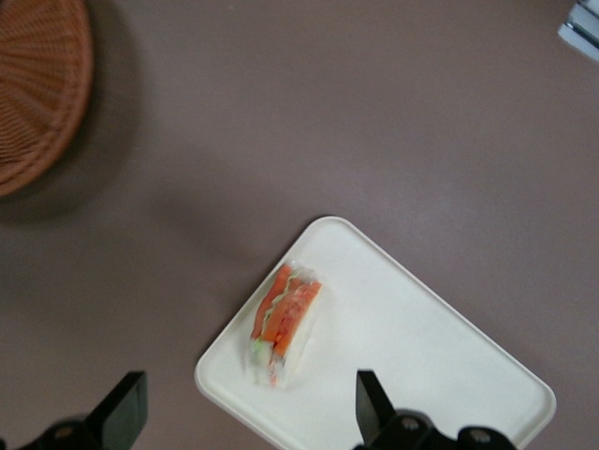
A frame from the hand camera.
How far is pixel (178,320) from pixel (512,76)? (in inches) Just the number.
18.2

How far is pixel (559,80) from pixel (166,318)? (in inches) Just the number.
20.2

Find the distance between pixel (181,143) and pixel (257,202). (in inches) Just the number.
4.2

What's the distance from my viewpoint to pixel (178,320)? (in inches) Just the number.
16.7

How far does pixel (257,202) lie from the point of view of this shot? (in inches) Just the number.
16.1

Give me the range from the camera to pixel (181,143). (in inches) Just the number.
15.7

